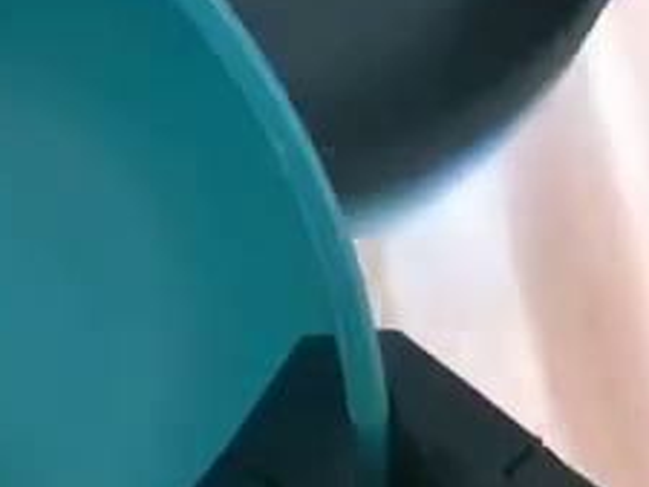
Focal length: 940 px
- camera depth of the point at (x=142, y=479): 13.4 centimeters
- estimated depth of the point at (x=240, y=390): 12.6 centimeters
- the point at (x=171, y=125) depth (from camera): 12.0 centimeters
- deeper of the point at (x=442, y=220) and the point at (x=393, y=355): The point at (x=442, y=220)
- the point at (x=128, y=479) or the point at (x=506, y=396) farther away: The point at (x=506, y=396)
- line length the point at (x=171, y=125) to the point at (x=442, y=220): 20.5 centimeters
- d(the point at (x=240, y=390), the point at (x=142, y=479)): 2.2 centimeters
